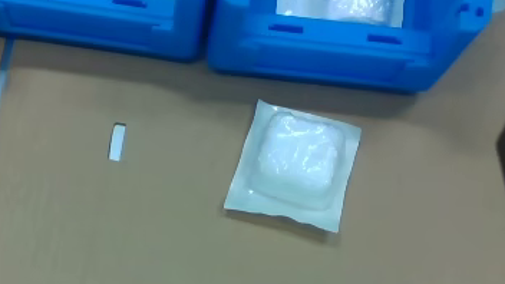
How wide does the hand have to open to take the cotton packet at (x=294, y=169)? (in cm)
Close to 6.8 cm.
